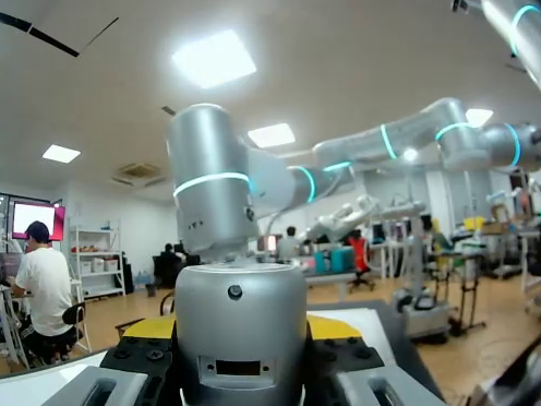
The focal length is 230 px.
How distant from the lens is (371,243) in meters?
4.620

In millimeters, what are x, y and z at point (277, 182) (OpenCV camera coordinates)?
(11, -31, 355)

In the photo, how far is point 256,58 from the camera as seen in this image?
1877 mm

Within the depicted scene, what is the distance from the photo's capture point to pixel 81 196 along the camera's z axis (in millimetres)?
3707

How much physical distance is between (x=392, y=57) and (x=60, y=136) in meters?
4.258

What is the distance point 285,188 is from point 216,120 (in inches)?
5.82

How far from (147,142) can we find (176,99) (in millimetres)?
1124

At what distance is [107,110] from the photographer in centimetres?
208.5

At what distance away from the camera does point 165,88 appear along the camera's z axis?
2.050 m

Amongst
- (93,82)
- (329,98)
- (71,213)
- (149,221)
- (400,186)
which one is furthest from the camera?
(149,221)

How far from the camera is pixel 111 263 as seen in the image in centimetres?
398.6

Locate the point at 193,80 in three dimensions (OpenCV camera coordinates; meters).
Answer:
(-0.743, -1.264, 2.020)

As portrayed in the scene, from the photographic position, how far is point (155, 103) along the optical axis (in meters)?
2.234

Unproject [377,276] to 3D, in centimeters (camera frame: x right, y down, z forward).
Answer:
(230.3, 150.2, 434.1)

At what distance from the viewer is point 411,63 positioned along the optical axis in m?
1.824

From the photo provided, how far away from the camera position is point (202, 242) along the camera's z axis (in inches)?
9.58

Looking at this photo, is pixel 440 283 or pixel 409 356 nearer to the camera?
pixel 409 356

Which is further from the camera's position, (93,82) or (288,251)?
(288,251)

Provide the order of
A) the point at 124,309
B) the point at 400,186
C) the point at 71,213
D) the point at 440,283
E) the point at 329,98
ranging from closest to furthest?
the point at 440,283, the point at 329,98, the point at 124,309, the point at 71,213, the point at 400,186

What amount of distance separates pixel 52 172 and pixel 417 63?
613.2cm

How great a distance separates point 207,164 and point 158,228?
5.994 m

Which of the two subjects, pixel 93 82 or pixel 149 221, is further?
pixel 149 221

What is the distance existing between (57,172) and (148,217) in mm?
2661
